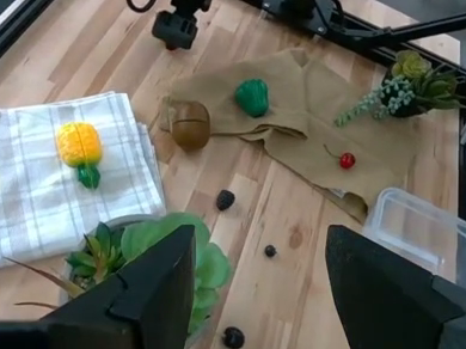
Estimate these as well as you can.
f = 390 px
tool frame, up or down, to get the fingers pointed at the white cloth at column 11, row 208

down

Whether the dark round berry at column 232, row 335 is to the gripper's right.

no

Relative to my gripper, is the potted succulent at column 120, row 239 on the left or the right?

left

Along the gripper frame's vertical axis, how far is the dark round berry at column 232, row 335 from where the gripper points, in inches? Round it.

down: 10 inches

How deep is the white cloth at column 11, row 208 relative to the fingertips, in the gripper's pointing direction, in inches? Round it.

roughly 12 inches

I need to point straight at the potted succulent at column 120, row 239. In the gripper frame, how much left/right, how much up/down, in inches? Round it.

left: 4 inches / down: 4 inches

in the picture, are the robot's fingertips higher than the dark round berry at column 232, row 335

yes

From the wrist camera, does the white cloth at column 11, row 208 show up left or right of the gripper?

left

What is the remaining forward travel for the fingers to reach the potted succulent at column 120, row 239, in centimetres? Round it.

roughly 19 centimetres

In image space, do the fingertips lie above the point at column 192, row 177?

no

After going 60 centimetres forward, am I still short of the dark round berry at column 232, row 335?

no

